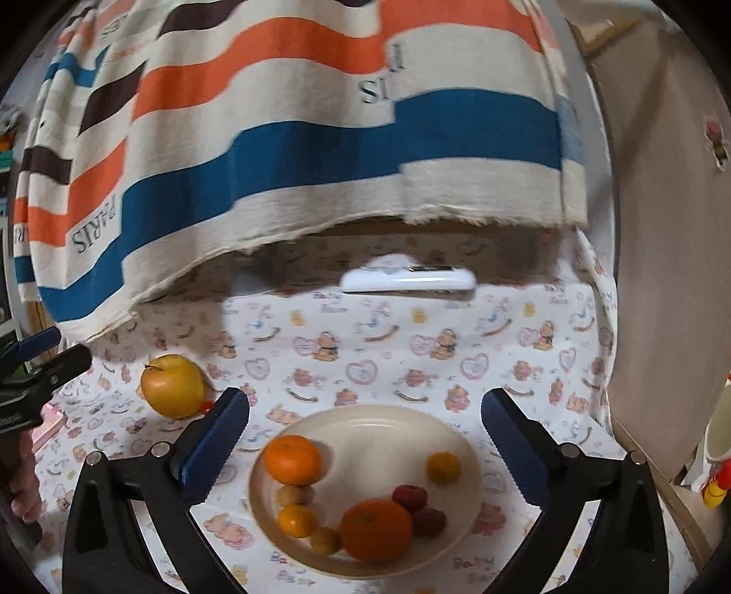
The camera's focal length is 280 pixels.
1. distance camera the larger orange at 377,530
13.6 centimeters
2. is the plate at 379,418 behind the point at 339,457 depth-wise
yes
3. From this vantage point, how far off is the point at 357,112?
27.1 centimeters
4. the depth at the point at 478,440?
25.9 centimeters
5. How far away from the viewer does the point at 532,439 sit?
6.7 centimeters
